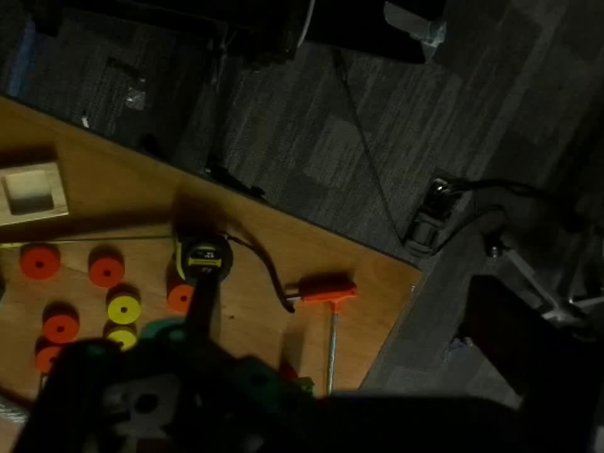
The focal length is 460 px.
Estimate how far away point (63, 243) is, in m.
0.477
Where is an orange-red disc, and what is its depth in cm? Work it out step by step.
Location: (39, 258)
Opposite edges: (40, 246), (40, 279)
Span in the image = 279 - 246 = 33 px
Physical span: about 3.5 cm
Depth = focal length * physical span / span in the image = 460 * 3.5 / 33 = 48.8 cm
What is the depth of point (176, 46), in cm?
127.4
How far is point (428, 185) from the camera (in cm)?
165.6
